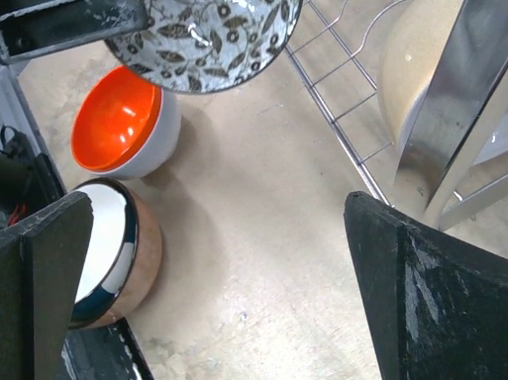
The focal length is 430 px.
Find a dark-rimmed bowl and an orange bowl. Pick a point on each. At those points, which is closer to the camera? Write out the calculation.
Dark-rimmed bowl: pixel (106, 252), depth ≈ 33.6 cm
Orange bowl: pixel (116, 123), depth ≈ 43.7 cm
Compare the depths: 33.6 < 43.7
Closer: dark-rimmed bowl
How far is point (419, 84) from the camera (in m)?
0.19
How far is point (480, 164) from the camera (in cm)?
28.4
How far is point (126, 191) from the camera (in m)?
0.36
